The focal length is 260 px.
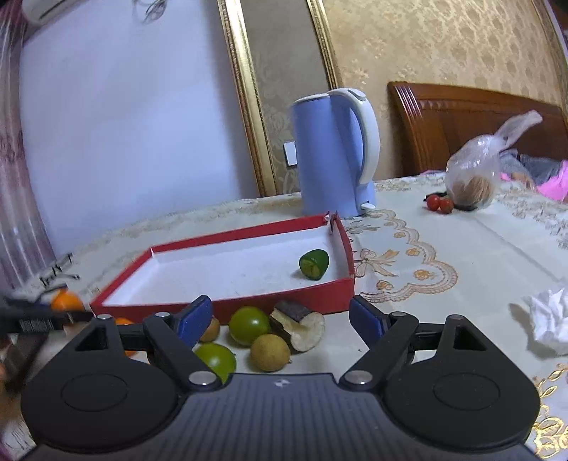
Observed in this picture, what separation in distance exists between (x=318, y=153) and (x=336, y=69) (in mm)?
695

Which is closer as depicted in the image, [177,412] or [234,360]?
[177,412]

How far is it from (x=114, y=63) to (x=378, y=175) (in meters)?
1.343

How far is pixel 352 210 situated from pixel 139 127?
39.78 inches

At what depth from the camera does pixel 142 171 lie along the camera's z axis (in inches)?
41.20

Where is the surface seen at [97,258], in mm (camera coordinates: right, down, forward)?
(-476, 57, 571)

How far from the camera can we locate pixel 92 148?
978mm

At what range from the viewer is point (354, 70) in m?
0.949

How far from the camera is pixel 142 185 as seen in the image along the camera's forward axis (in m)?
1.064

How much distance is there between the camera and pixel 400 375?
0.176ft

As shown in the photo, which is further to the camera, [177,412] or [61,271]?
[61,271]

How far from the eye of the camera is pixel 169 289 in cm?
34.4

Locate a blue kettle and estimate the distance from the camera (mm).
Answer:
(330, 156), 448 mm

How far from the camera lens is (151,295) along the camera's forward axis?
0.336 m

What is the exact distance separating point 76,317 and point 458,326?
255 mm

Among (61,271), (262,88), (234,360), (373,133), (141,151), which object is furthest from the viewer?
(141,151)

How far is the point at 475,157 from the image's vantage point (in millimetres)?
335

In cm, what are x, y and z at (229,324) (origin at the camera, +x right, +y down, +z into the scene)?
(-4.4, 7.6, 22.0)

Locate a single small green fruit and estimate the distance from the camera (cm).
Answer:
(313,264), 28.9 cm
